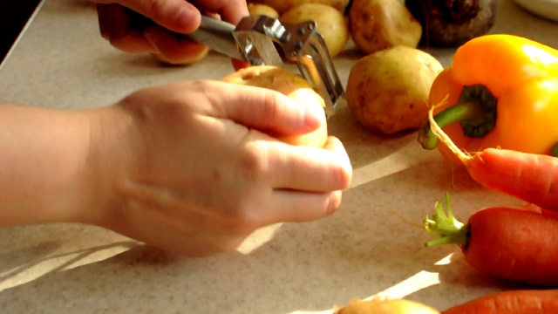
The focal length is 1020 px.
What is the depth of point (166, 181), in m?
0.520
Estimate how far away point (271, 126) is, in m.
0.525
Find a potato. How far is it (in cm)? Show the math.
Location: (288, 89)
Edge pixels: (249, 66), (327, 135)
Apparent size = √((327 - 249)² + (135 - 66)²) = 104 px
Physical size ≈ 5.7 cm
Distance = focal length × physical size / apparent size = 1020 × 5.7 / 104 = 55.9 cm
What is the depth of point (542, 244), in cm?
54.3
